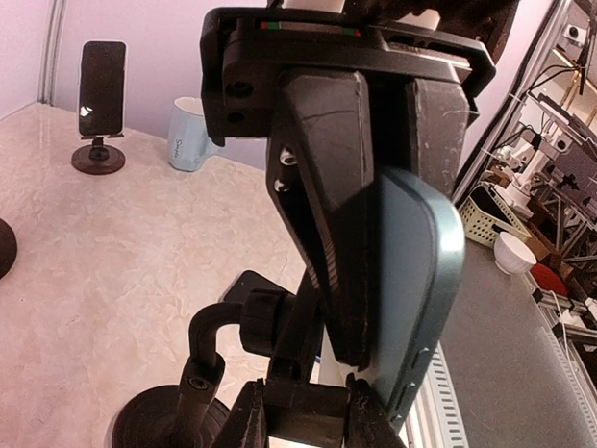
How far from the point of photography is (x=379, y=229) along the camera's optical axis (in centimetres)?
8.2

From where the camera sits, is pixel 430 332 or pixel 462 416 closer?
pixel 430 332

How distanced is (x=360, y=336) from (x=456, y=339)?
0.46 metres

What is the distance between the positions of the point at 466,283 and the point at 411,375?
0.61 meters

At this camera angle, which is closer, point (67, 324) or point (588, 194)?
point (67, 324)

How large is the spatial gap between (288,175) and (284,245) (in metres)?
0.39

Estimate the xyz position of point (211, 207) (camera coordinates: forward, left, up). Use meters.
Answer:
(0.505, 0.133, 0.026)

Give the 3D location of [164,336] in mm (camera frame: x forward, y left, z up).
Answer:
(307, 133, -111)

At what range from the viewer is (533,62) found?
559 mm

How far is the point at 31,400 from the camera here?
194mm

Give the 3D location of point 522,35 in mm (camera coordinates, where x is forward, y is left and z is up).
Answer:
(545, -484, 411)

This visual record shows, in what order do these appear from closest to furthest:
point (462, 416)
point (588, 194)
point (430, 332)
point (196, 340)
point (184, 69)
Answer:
point (430, 332) → point (196, 340) → point (462, 416) → point (184, 69) → point (588, 194)

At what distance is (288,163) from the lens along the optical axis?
106 mm

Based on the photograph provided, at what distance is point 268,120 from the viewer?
116 millimetres

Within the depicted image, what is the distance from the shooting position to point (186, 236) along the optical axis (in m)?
0.43

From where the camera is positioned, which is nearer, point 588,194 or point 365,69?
point 365,69

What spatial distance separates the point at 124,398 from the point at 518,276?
0.85m

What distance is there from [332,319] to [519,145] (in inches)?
51.60

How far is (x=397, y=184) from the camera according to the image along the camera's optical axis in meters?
0.07

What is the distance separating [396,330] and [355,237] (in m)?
0.03

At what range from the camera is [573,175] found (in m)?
3.15

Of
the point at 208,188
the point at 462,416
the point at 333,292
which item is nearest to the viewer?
the point at 333,292

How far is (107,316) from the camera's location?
294 mm
